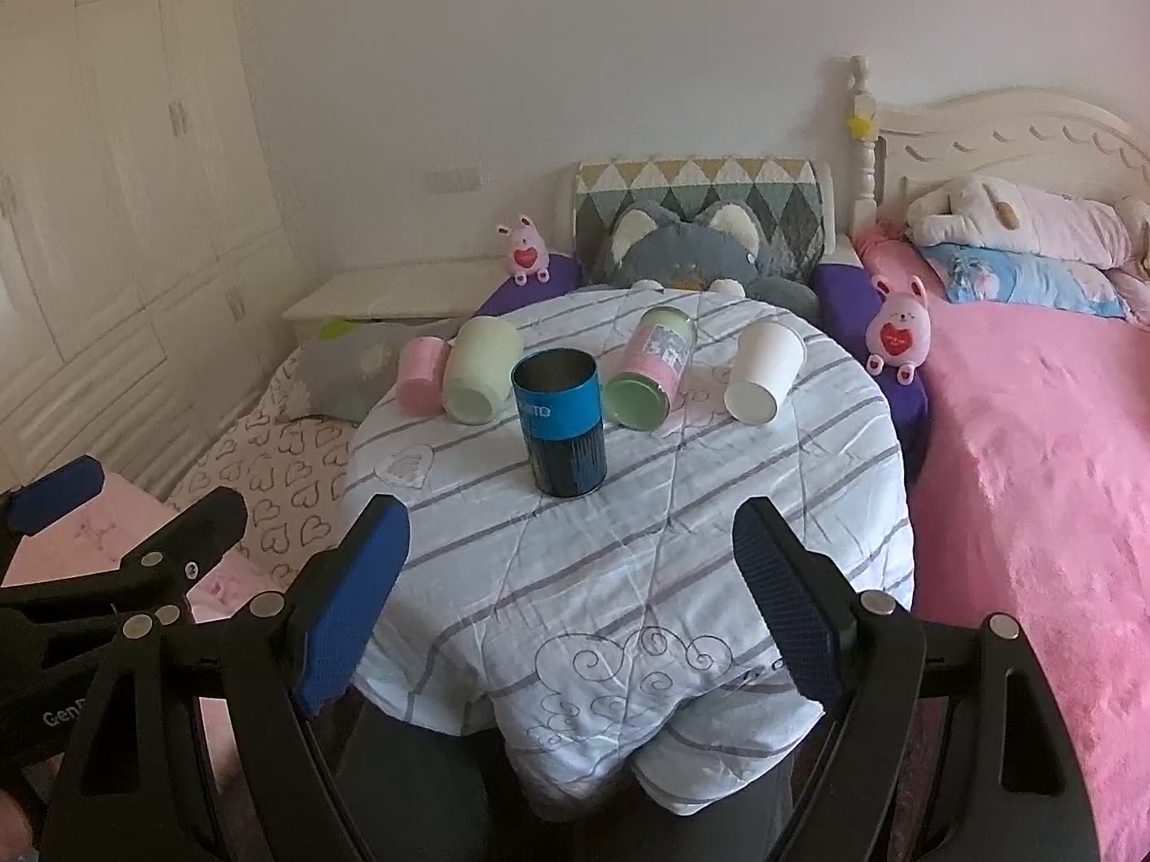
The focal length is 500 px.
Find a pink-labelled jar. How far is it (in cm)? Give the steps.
Position in the image: (422, 361)
Endpoints: (415, 416), (427, 337)
Size in the image = √((427 - 415)² + (416 - 337)²) = 80 px
Real size ≈ 8.9 cm
Distance = focal length · real size / size in the image = 500 · 8.9 / 80 = 55.6 cm
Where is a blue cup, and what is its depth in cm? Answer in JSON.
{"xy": [566, 390], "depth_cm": 35.4}
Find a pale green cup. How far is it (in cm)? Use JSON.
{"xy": [477, 390], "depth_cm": 48.7}
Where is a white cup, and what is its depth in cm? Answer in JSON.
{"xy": [769, 357], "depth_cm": 43.6}
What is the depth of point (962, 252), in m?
0.89
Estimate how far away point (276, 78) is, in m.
1.56
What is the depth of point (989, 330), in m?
0.74
